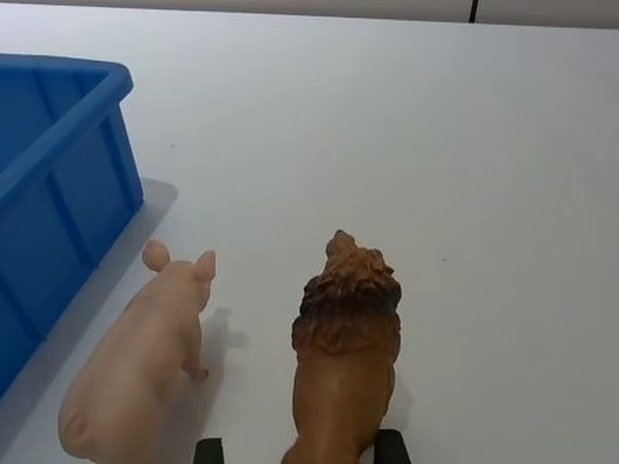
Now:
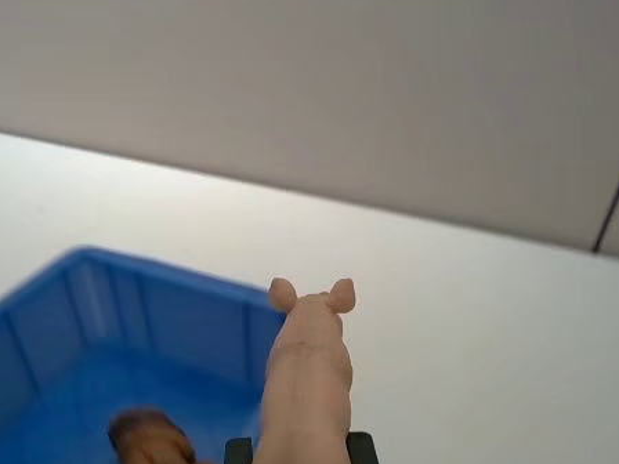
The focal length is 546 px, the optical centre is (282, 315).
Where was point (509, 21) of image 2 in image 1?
out of view
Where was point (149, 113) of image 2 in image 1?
out of view
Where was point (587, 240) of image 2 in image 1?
[461, 13]
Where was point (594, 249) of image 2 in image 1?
[470, 19]
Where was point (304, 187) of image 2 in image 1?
[158, 1]
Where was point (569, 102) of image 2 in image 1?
out of view
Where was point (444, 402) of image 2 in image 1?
[293, 171]
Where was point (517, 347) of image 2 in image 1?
[377, 113]
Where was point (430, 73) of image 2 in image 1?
out of view
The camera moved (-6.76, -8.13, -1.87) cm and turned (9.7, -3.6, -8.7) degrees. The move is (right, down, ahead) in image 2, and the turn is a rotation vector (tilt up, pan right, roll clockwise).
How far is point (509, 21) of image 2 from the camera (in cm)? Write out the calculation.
Match in image 1: out of view, so can't triangulate
Depth by eye ~ 41.6 cm
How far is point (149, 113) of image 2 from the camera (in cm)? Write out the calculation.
Match in image 1: out of view, so can't triangulate
Depth by eye ~ 59.7 cm
